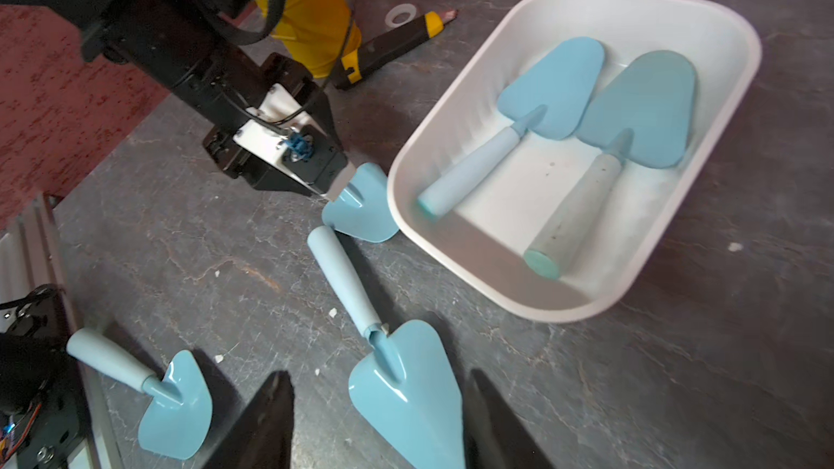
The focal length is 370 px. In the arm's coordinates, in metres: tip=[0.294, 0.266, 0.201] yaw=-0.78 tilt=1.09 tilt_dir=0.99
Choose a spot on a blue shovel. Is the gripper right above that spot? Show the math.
Blue shovel: pixel (405, 393)
Going straight down, the gripper lands at: (475, 428)
Offset right in the image ≈ -0.040 m
Offset up in the image ≈ 0.018 m
Image right, in the arm's axes = (cos(yaw), sin(yaw)) = (cos(-0.78), sin(-0.78)) = (0.711, -0.703)
Image up, in the arm's axes = (-sin(yaw), cos(yaw)) = (0.703, 0.711)
Move = offset right * image right + offset up * image up = -0.040 * (0.711, -0.703) + 0.018 * (0.703, 0.711) = (-0.016, 0.041) m
Target = tip + move = (0.294, 0.266) + (-0.016, 0.041) = (0.278, 0.307) m
Length of the move = sqrt((-0.016)^2 + 0.041^2) = 0.044 m
Lined up (within 0.02 m)? 0.044 >= 0.02, so no
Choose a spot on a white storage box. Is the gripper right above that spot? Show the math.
White storage box: pixel (478, 240)
Going straight down, the gripper lands at: (475, 428)
Offset right in the image ≈ 0.020 m
Offset up in the image ≈ 0.120 m
Image right, in the arm's axes = (cos(yaw), sin(yaw)) = (cos(-0.78), sin(-0.78)) = (0.711, -0.703)
Image up, in the arm's axes = (-sin(yaw), cos(yaw)) = (0.703, 0.711)
Move = offset right * image right + offset up * image up = 0.020 * (0.711, -0.703) + 0.120 * (0.703, 0.711) = (0.099, 0.071) m
Target = tip + move = (0.294, 0.266) + (0.099, 0.071) = (0.393, 0.337) m
Length of the move = sqrt(0.099^2 + 0.071^2) = 0.122 m
Lined up (within 0.02 m)? 0.122 >= 0.02, so no
